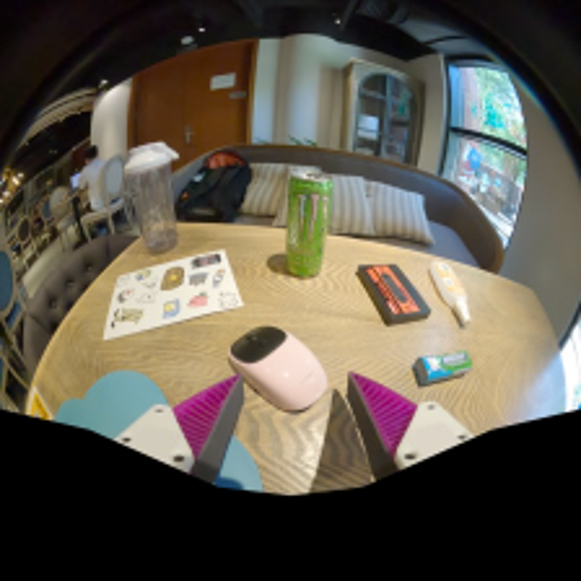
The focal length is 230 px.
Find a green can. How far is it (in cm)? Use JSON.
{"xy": [309, 195], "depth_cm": 26.1}
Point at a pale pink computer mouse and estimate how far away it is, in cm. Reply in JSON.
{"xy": [286, 372], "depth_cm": 19.2}
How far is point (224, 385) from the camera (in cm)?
13.1
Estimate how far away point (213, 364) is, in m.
0.224
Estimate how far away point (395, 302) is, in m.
0.293
